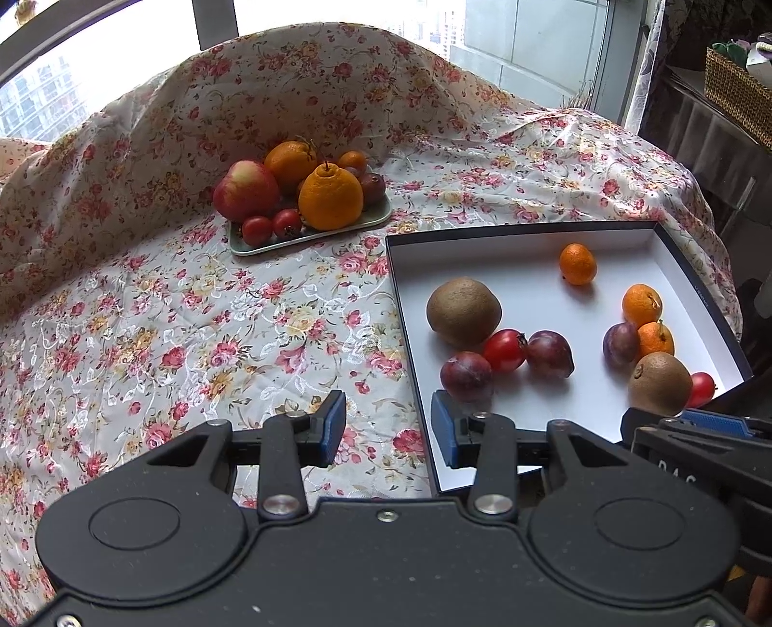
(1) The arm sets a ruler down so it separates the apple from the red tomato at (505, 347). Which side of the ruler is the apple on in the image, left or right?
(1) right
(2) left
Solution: 2
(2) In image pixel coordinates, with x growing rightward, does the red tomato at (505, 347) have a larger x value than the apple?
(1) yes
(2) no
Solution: 1
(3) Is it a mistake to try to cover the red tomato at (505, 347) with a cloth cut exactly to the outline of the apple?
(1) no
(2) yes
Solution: 1
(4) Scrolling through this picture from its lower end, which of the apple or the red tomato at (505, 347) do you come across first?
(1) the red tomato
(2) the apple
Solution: 1
